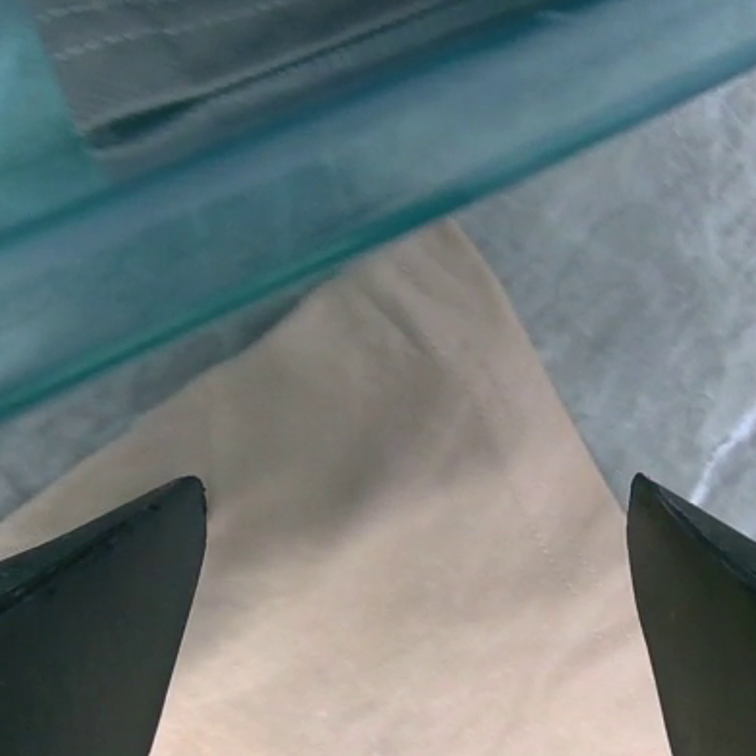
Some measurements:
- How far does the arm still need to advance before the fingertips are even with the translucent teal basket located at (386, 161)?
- The translucent teal basket located at (386, 161): 5.2cm.
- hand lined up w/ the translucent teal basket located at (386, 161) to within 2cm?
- No
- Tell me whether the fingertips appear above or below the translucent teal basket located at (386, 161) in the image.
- In the image, the fingertips are below the translucent teal basket located at (386, 161).
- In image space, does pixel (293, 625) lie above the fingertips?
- No.
